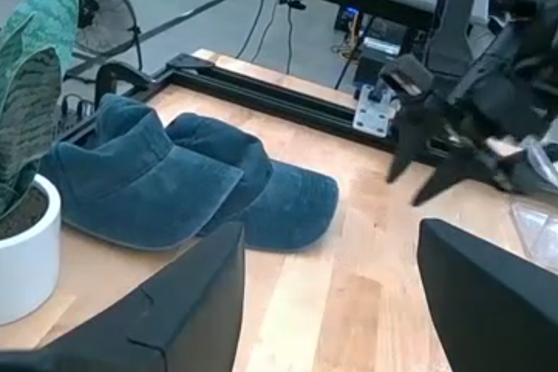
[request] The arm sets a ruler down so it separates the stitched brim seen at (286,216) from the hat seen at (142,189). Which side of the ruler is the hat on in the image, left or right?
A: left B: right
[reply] A
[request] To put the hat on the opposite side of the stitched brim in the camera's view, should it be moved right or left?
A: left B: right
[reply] B
